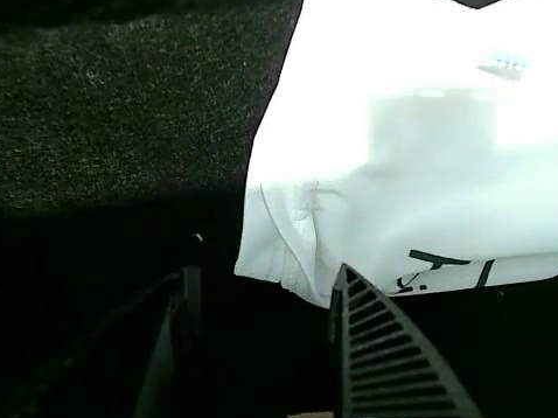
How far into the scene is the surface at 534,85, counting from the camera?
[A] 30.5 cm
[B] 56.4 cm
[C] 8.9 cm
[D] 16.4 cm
D
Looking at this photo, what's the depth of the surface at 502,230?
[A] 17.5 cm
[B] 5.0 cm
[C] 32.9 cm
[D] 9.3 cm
A
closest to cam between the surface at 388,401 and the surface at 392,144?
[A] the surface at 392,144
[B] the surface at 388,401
B
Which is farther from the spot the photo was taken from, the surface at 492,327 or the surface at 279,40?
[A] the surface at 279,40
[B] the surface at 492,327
B
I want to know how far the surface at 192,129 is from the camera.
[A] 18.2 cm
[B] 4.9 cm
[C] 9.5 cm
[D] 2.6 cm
A
